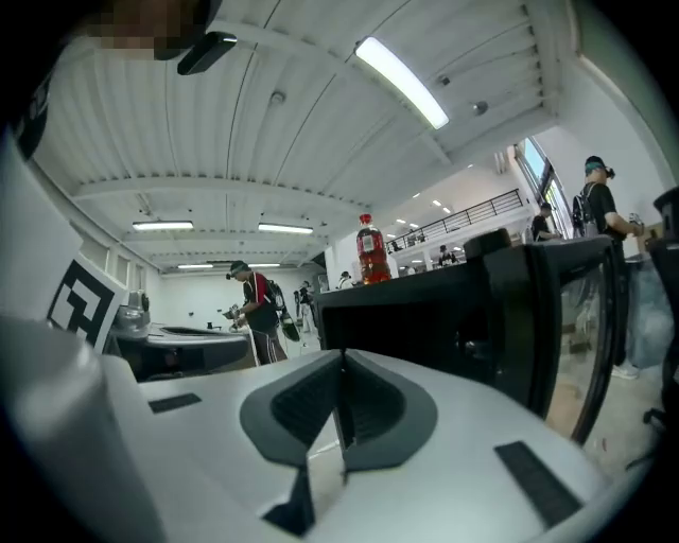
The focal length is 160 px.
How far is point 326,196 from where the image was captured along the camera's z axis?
2.90 m

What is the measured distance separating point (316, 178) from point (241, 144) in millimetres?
1229

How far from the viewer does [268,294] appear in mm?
1670

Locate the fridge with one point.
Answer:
(446,318)

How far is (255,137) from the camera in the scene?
1.39 meters

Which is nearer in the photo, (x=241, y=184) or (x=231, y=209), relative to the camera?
(x=241, y=184)

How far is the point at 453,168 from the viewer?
2.05 meters

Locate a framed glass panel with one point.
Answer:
[581,308]

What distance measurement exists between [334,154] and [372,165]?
0.68 meters

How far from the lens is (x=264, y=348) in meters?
1.55

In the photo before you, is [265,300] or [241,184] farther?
[241,184]

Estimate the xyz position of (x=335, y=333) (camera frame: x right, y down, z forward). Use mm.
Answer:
(-17, 146, 354)

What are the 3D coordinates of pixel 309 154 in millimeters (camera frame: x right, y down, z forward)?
(-457, -1563, 1858)

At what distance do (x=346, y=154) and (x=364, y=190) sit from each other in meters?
1.01

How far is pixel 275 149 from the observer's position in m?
1.64

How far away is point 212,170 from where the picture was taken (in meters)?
1.61

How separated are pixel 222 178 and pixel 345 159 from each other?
72.16 inches

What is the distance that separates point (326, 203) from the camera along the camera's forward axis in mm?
2917

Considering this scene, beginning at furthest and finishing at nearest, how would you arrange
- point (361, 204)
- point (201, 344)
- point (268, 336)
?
point (361, 204)
point (268, 336)
point (201, 344)
